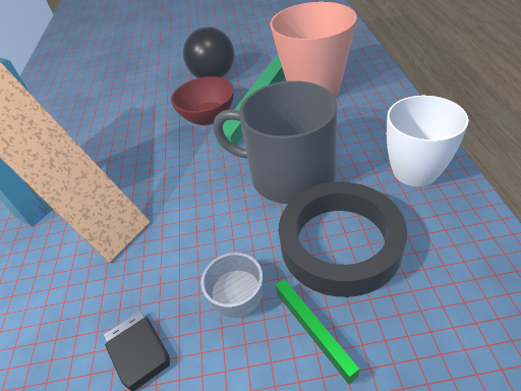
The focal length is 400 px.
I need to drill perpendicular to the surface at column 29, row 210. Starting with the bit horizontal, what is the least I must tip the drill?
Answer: 0 deg
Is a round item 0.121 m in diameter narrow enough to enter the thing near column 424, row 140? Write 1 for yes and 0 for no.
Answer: 0
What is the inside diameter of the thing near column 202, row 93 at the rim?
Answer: 0.073 m
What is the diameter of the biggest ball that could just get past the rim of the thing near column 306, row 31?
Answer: 0.093 m
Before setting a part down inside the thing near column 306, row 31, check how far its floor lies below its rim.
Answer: 0.090 m
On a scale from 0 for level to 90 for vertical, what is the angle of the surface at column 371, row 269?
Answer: 1 deg
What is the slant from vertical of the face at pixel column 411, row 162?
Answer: 9 deg
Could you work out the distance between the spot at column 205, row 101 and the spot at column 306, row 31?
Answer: 0.158 m
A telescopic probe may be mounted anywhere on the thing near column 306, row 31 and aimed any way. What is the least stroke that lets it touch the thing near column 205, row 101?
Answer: 0.065 m
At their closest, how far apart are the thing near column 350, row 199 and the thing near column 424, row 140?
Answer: 0.036 m
